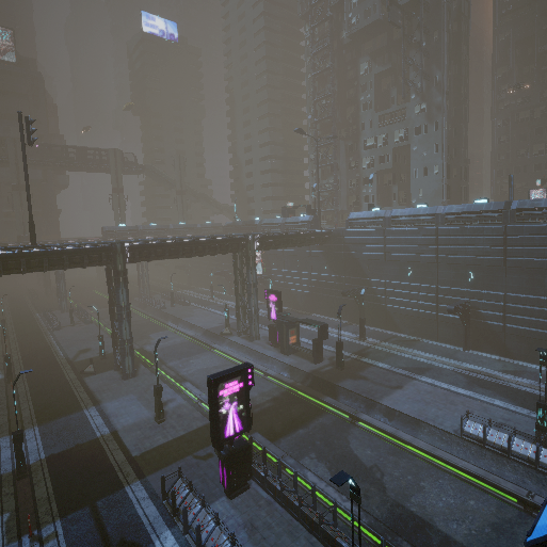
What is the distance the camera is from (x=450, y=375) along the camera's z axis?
28255 millimetres

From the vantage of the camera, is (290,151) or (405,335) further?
(290,151)

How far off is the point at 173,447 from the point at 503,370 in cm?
2642

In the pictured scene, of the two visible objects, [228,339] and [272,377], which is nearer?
[272,377]

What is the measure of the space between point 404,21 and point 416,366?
4614 cm

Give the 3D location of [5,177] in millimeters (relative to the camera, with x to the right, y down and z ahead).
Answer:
(-53077, -19152, 66903)

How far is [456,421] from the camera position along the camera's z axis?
21975mm

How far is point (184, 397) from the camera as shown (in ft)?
94.5

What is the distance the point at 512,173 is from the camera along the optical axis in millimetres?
59814

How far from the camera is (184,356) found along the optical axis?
125 feet

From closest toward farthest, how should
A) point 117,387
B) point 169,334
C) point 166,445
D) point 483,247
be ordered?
point 166,445 < point 117,387 < point 483,247 < point 169,334

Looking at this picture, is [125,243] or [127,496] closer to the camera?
[127,496]

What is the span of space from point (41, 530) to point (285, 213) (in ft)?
154

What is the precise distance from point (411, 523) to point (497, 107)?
233 feet

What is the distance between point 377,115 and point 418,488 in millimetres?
51044

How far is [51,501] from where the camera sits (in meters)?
17.1

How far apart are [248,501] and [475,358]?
80.8 ft

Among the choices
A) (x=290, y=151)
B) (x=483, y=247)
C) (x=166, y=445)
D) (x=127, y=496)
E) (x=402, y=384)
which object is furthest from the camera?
(x=290, y=151)

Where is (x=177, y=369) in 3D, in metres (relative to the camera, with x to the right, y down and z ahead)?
(-9.63, 9.56, 34.82)

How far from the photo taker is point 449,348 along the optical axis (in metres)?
34.2

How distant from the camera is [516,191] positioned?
203 ft

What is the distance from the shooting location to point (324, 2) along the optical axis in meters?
60.9

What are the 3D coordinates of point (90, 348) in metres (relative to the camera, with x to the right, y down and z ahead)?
(-20.75, 8.36, 39.13)
